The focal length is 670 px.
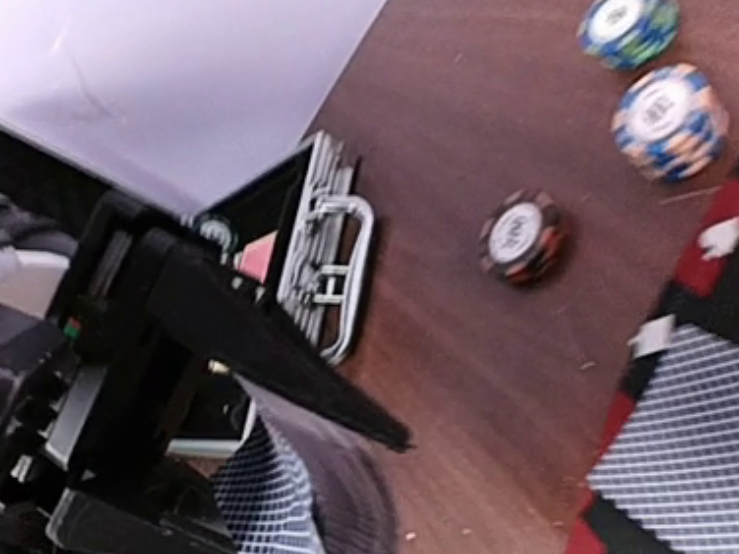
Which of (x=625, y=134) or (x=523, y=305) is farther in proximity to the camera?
(x=523, y=305)

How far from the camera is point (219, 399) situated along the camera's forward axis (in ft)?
1.307

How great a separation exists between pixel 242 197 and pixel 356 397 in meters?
0.355

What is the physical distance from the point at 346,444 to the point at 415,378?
6.50 inches

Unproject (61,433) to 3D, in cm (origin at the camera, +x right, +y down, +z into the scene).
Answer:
(-8.1, 4.1, 16.0)

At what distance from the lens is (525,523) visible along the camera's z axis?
0.752ft

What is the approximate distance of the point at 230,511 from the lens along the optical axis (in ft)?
0.589

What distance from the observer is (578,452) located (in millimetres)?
224

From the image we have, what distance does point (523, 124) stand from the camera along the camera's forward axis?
1.045 ft

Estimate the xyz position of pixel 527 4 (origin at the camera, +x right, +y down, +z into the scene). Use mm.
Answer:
(92, -156, 356)

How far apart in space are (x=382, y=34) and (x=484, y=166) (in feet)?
0.690

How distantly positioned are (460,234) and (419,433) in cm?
9.9

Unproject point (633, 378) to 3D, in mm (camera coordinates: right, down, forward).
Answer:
(91, 34, 217)

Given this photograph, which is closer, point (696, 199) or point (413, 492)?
point (696, 199)

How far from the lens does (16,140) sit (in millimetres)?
469

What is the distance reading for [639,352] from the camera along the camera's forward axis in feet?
0.716

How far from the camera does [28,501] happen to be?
0.170 m

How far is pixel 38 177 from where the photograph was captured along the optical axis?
0.483m

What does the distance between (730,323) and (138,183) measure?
1.650ft

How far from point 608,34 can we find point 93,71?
16.44 inches

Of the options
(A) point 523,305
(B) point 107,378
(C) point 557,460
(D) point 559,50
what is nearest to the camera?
(B) point 107,378

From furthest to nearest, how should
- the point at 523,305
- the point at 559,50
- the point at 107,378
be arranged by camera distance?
the point at 559,50
the point at 523,305
the point at 107,378

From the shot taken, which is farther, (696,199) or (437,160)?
(437,160)
